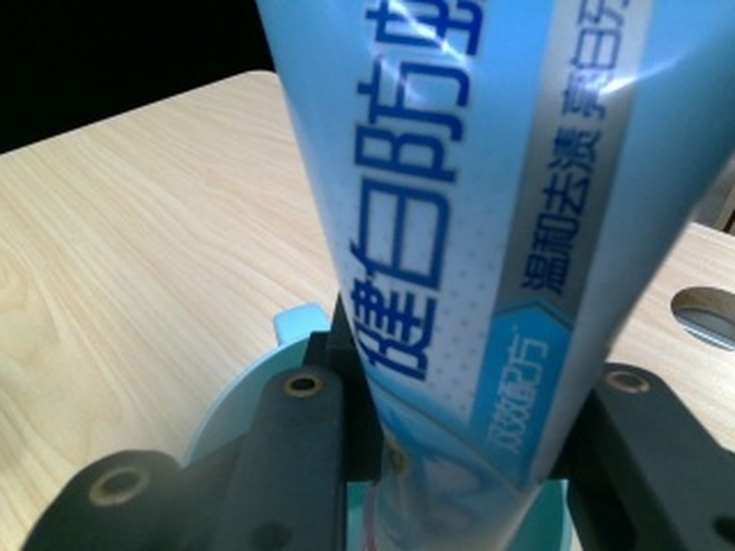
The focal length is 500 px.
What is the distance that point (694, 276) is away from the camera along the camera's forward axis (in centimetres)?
29.3

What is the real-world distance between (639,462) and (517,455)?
0.049 feet

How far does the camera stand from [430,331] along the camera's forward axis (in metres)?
0.057

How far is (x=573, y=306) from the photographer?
0.168 feet

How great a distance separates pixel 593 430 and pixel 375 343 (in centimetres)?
3.5

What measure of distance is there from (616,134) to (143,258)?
350 mm

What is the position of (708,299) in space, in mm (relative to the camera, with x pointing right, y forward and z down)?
(204, 288, 14)

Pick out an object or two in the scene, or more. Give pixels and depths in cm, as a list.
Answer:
- tube (501, 230): 4.8 cm

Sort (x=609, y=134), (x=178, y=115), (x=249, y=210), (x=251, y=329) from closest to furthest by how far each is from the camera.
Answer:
1. (x=609, y=134)
2. (x=251, y=329)
3. (x=249, y=210)
4. (x=178, y=115)

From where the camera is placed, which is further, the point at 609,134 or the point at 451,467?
the point at 451,467

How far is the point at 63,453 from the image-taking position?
0.233 metres

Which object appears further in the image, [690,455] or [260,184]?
[260,184]

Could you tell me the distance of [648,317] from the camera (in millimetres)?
271

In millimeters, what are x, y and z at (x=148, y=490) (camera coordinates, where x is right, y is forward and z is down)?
(-26, 60, 26)

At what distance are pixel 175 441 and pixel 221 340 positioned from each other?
0.208 ft

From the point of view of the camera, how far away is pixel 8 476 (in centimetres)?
22.6

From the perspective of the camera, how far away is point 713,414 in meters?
0.223

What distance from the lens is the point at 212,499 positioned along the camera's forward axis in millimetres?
65
